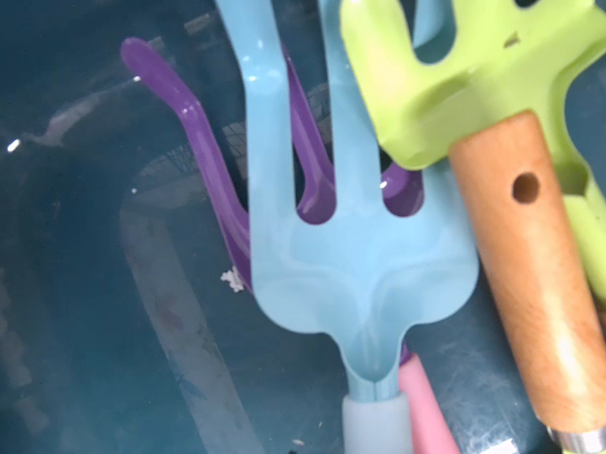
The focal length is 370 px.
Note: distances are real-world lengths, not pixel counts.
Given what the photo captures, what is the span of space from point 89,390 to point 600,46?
18.8cm

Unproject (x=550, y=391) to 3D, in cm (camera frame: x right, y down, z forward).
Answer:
(6.4, 4.0, 8.5)

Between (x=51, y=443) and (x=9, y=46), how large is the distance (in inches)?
4.63

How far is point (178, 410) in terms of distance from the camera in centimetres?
13.4

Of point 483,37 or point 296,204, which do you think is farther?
point 296,204

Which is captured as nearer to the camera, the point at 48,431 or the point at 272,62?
the point at 272,62

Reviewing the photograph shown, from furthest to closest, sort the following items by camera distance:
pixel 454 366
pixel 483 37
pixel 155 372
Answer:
1. pixel 155 372
2. pixel 454 366
3. pixel 483 37

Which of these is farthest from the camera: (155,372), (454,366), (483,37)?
(155,372)

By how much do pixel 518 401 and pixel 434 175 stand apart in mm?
77

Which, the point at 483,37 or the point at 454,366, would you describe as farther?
the point at 454,366

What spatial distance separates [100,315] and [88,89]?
2.70 inches

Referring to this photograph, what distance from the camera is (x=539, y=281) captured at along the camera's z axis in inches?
3.21

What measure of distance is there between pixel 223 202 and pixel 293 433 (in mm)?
77

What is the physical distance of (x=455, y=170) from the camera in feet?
0.30

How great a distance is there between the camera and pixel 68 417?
0.455ft

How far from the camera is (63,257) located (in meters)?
0.14

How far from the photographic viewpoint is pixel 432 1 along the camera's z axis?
101 mm

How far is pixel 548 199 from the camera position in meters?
0.08

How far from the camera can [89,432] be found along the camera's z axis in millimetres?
138

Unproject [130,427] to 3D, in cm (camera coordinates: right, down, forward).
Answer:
(-6.0, 6.8, 13.7)

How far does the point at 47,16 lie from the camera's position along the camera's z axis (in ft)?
0.35

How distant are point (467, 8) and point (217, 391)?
13.2 centimetres

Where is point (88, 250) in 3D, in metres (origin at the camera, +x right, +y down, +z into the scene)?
(-0.071, 0.008, 0.138)
